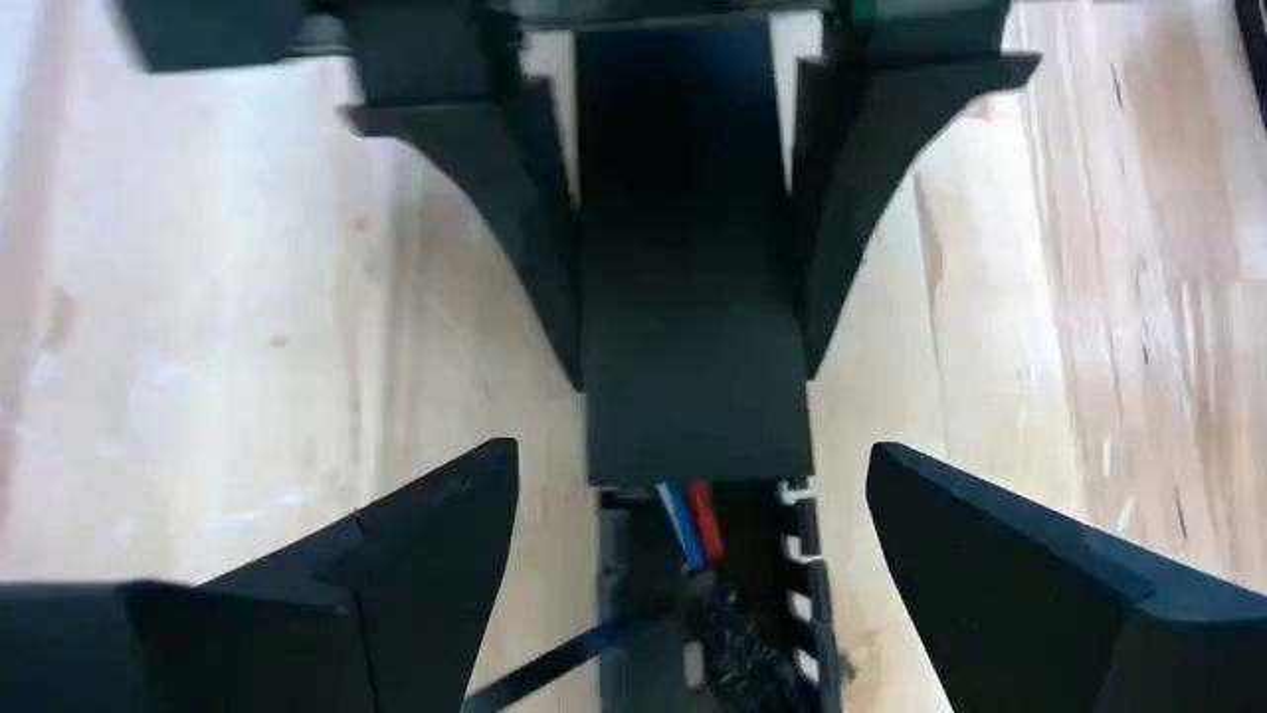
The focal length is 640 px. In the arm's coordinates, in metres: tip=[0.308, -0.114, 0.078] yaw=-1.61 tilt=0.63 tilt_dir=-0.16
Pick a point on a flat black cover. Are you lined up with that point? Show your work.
Flat black cover: pixel (693, 298)
Where the gripper would land, going straight down: (675, 488)
Gap right in the picture ≈ 0.004 m
Gap up in the picture ≈ 0.042 m
Picture right, in the arm's axes = (cos(yaw), sin(yaw)) = (cos(-1.61), sin(-1.61)) = (-0.039, -0.999)
Picture up, in the arm's axes = (-sin(yaw), cos(yaw)) = (0.999, -0.039)
Move = gap right * picture right + gap up * picture up = 0.004 * (-0.039, -0.999) + 0.042 * (0.999, -0.039) = (0.042, -0.006) m
New position = tip + move = (0.308, -0.114) + (0.042, -0.006) = (0.350, -0.120) m
Length of the move = sqrt(0.042^2 + (-0.006)^2) = 0.042 m
Lined up (within 0.02 m)? 0.042 >= 0.02, so no
